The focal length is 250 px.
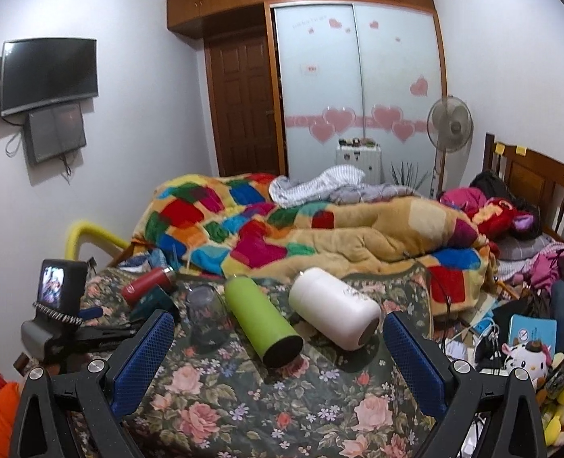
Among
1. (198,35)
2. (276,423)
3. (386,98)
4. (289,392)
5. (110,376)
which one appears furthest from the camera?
(198,35)

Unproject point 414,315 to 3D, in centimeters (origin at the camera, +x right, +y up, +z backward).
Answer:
(26.6, -16.8, -42.5)

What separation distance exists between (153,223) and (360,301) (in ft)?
2.71

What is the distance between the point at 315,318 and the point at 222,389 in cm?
17.2

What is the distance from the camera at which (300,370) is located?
315 millimetres

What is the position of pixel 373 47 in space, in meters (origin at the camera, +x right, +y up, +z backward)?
(0.781, 1.555, -1.602)

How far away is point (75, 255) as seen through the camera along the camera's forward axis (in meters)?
1.06

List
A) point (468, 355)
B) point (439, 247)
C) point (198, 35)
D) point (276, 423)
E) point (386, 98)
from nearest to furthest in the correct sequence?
point (276, 423)
point (468, 355)
point (439, 247)
point (386, 98)
point (198, 35)

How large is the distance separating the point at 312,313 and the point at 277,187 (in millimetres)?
883

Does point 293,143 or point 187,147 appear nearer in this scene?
point 293,143

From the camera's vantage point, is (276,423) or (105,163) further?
(105,163)

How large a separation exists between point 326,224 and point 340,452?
711mm

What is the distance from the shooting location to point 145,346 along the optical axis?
0.08 meters

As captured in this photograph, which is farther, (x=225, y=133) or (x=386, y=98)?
(x=225, y=133)

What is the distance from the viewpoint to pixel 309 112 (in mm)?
1995

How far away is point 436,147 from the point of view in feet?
4.86

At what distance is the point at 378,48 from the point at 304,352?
2281mm

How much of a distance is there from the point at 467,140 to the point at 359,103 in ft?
3.13

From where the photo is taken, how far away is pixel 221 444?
0.22m

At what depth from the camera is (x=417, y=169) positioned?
6.481ft

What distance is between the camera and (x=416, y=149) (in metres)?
1.91

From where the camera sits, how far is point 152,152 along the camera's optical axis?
1.85 m

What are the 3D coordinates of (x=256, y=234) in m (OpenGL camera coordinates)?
(-0.083, -0.018, -0.801)
